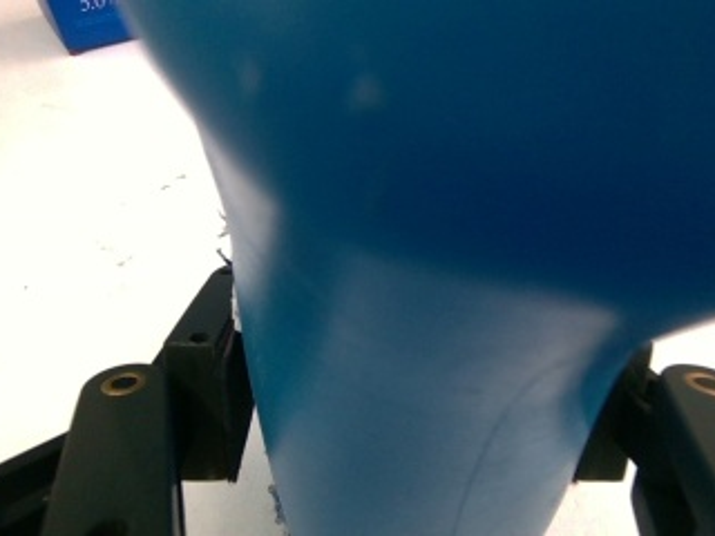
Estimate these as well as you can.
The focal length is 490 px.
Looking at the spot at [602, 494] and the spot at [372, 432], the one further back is the spot at [602, 494].
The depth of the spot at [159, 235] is 21.9 centimeters.
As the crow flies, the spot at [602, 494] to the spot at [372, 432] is 11.9 centimeters.
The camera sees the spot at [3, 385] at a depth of 16.6 centimeters.
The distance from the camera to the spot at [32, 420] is 15.8 centimeters.
